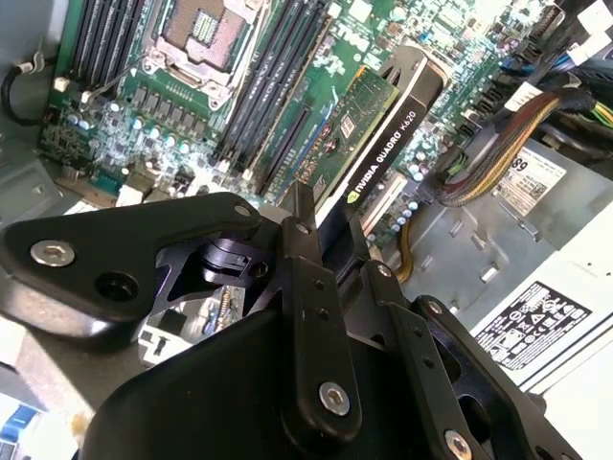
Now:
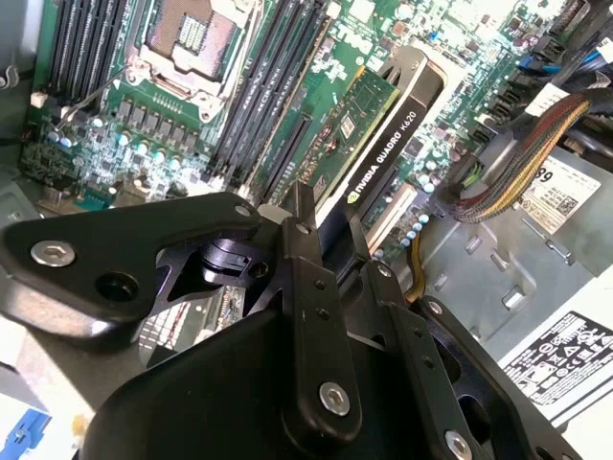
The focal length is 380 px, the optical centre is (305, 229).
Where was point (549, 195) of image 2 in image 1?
[523, 182]
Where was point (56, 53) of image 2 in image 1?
[78, 42]
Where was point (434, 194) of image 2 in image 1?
[422, 182]
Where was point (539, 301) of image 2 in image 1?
[510, 274]
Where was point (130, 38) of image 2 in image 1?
[148, 30]
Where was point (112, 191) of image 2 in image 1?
[125, 171]
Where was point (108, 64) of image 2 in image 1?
[126, 54]
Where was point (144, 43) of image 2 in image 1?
[160, 35]
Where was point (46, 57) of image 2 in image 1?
[69, 46]
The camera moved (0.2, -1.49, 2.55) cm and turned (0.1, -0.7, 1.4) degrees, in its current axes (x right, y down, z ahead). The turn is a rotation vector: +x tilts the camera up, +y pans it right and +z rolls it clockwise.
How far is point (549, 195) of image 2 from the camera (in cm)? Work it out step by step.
In image 1: (523, 182)
Lens distortion: small
With the camera's turn undone = (523, 182) rotated by (-0.1, 0.7, -1.4) degrees = (528, 177)
Parallax in x = 528 - 549 = -21 px
Pixels from centre = 528 - 305 = 223 px
Depth = (focal length · move right - pixels from centre · move ahead) / parallax = (380 · 0.2 - 223 · 2.55) / (-21) = (76 - 568.65) / (-21) = -492.65 / (-21) = 23.5 cm
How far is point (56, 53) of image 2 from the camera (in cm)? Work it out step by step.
In image 1: (78, 42)
Lens distortion: small
With the camera's turn undone = (78, 42) rotated by (-0.1, 0.7, -1.4) degrees = (80, 50)
Parallax in x = 80 - 56 = 24 px
Pixels from centre = 80 - 305 = -225 px
Depth = (focal length · move right - pixels from centre · move ahead) / parallax = (380 · 0.2 - (-225) · 2.55) / 24 = (76 - (-573.75)) / 24 = 649.75 / 24 = 27.1 cm
